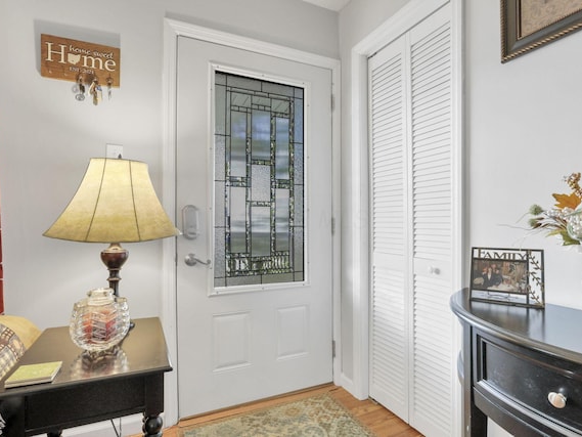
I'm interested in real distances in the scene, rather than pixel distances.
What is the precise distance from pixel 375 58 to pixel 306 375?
208cm

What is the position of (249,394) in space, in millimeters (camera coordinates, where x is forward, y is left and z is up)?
(2159, 256, -1080)

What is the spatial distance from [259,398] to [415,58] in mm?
2171

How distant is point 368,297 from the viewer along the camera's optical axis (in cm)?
221

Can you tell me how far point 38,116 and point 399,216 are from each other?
1.92 m

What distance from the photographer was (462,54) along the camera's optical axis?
4.92ft

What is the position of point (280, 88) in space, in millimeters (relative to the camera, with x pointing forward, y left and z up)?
(2271, 65, 842)

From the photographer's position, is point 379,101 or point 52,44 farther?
point 379,101

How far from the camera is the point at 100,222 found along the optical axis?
1.33 meters

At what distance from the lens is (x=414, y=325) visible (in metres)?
1.84

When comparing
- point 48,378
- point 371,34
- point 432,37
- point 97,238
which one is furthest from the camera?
point 371,34

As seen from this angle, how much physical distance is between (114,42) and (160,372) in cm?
169

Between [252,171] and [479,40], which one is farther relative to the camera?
[252,171]

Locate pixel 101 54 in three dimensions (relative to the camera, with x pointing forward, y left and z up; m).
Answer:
(1.85, 0.98, 0.85)

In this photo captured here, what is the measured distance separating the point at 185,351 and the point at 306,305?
0.79m

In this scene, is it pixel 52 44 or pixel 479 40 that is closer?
pixel 479 40

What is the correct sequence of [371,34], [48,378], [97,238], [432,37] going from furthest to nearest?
[371,34], [432,37], [97,238], [48,378]

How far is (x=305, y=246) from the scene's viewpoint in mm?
2332

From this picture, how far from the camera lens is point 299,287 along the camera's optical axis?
7.57 feet

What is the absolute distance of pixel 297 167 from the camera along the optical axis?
231 cm

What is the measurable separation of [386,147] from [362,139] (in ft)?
0.68

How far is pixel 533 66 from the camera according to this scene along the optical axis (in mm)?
1231

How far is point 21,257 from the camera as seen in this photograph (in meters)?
1.73
